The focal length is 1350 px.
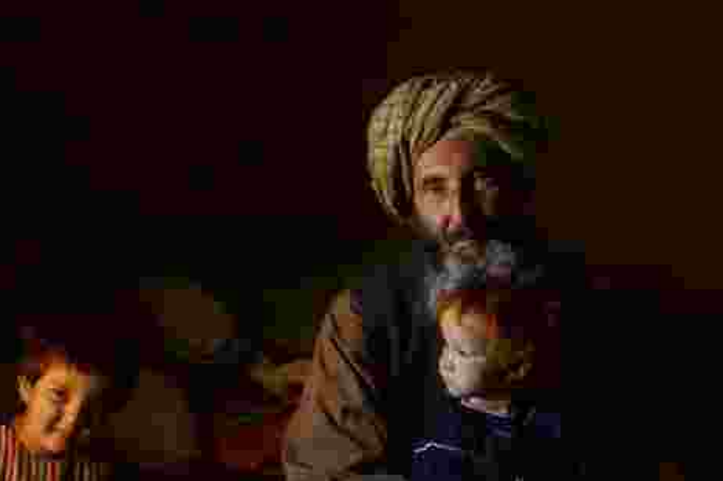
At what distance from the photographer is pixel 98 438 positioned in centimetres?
336

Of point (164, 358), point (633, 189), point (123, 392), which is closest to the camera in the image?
point (123, 392)

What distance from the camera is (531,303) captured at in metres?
2.95

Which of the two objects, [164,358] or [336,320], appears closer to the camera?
[336,320]

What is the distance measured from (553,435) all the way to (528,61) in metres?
1.84

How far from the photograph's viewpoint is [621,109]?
4713 millimetres

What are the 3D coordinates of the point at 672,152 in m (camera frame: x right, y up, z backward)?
(1.08, 0.31, -4.76)

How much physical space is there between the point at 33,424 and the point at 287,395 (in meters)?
1.07

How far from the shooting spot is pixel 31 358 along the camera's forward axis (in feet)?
10.3

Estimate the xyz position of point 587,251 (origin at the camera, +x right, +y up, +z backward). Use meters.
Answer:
(0.78, -0.04, -4.69)

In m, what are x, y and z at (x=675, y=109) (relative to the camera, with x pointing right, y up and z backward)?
(1.09, 0.46, -4.76)

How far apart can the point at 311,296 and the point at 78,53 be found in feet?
3.49

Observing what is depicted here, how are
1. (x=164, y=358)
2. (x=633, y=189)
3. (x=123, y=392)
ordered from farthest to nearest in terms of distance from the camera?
(x=633, y=189), (x=164, y=358), (x=123, y=392)

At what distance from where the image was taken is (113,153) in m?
4.35

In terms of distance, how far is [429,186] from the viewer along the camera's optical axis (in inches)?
129

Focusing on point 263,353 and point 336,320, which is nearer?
point 336,320

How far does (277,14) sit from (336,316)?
145 cm

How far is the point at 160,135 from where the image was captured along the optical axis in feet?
14.4

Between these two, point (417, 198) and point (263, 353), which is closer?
point (417, 198)

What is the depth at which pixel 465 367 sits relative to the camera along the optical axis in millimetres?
2954

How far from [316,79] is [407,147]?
1.16 metres

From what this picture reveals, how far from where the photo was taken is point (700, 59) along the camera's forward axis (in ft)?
15.7

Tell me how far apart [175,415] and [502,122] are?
51.4 inches
